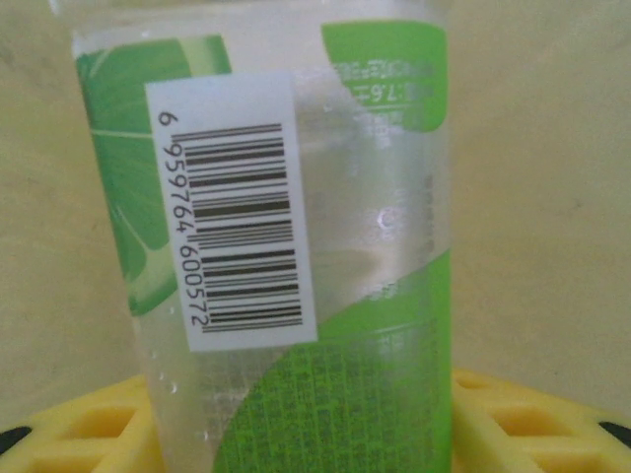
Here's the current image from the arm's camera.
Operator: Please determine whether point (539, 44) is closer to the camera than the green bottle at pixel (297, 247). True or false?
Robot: false
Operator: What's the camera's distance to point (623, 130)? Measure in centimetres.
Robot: 10.1
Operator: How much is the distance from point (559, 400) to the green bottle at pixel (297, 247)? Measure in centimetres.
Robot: 5.8
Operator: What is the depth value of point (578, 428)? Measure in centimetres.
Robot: 6.0
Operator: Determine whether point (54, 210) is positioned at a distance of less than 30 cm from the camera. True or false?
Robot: true
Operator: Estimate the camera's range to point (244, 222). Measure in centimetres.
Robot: 4.9
